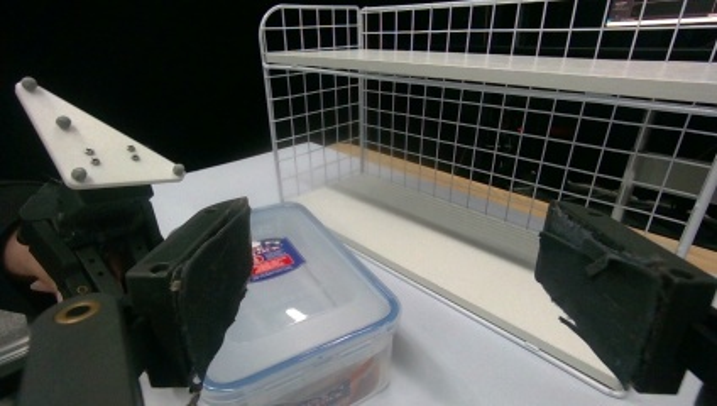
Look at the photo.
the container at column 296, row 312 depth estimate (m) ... 0.22
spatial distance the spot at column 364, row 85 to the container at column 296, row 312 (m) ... 0.43
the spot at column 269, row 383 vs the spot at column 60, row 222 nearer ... spot at column 269, row 383
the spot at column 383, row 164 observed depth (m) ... 0.63
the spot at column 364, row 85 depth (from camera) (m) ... 0.56
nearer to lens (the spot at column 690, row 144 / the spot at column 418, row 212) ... spot at column 690, row 144
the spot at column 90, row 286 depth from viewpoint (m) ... 0.21
